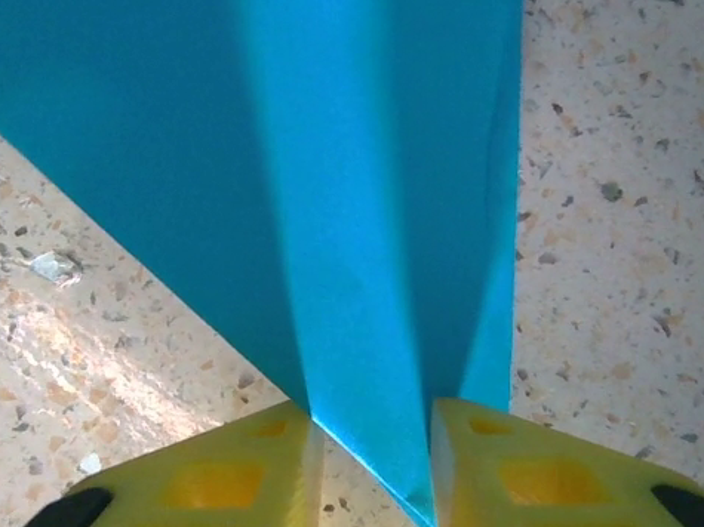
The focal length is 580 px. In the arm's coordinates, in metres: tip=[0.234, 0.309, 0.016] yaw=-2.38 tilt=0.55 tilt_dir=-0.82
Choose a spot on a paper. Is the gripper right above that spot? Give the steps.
Paper: at (271, 40)
Where the gripper would land: (376, 425)
Gap right in the picture ≈ -0.016 m
Gap up in the picture ≈ 0.064 m
Picture right, in the arm's axes = (cos(yaw), sin(yaw)) = (cos(-2.38), sin(-2.38)) = (-0.724, -0.690)
Picture up, in the arm's axes = (-sin(yaw), cos(yaw)) = (0.690, -0.724)
Move = gap right × picture right + gap up × picture up = -0.016 × (-0.724, -0.690) + 0.064 × (0.690, -0.724) = (0.056, -0.035) m
Goal = tip + move = (0.234, 0.309) + (0.056, -0.035) = (0.290, 0.274) m
Length of the move = √(0.056² + (-0.035)²) = 0.066 m
Lined up (within 0.02 m)? 0.066 ≥ 0.02, so no
